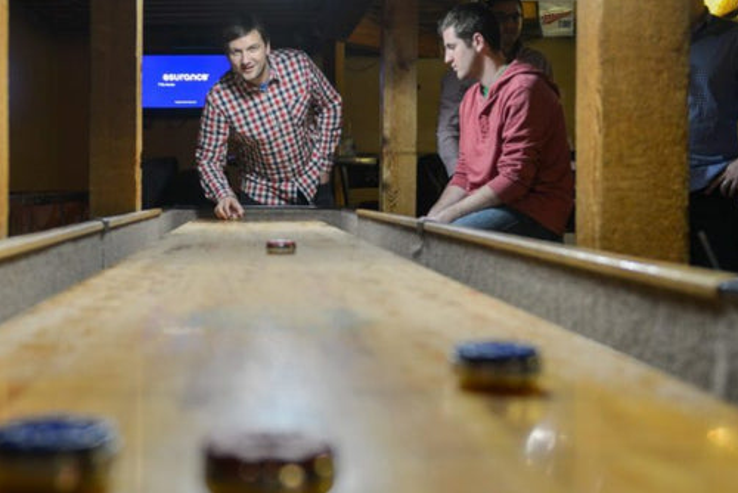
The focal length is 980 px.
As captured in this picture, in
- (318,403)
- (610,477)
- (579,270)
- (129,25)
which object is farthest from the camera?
(129,25)

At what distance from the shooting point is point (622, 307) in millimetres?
1741

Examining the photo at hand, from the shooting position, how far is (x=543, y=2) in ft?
32.9

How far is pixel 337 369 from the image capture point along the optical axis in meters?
1.39

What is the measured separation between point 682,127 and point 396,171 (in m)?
4.81

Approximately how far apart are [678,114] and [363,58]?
13378 millimetres

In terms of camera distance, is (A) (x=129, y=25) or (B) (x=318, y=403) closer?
(B) (x=318, y=403)

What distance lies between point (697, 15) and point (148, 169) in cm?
1052

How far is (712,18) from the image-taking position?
418 cm

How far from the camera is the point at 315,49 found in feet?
48.3

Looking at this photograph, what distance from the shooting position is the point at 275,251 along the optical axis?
341 cm

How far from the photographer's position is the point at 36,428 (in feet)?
2.80

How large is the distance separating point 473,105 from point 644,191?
182cm

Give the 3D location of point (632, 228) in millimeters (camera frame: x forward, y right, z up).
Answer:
(3215, 821, 57)

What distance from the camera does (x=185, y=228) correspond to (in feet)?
17.4

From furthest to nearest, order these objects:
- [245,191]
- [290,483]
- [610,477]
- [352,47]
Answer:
[352,47] > [245,191] > [610,477] > [290,483]

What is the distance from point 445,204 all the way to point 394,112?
314 cm

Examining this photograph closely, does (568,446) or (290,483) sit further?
(568,446)

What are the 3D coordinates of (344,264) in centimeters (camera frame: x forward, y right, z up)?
(297, -8, -6)

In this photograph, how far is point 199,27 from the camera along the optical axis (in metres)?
14.8

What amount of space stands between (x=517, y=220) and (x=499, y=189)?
17 centimetres

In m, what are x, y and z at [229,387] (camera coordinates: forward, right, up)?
(1.25, -0.18, -0.18)

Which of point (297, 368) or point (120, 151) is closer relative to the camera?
point (297, 368)
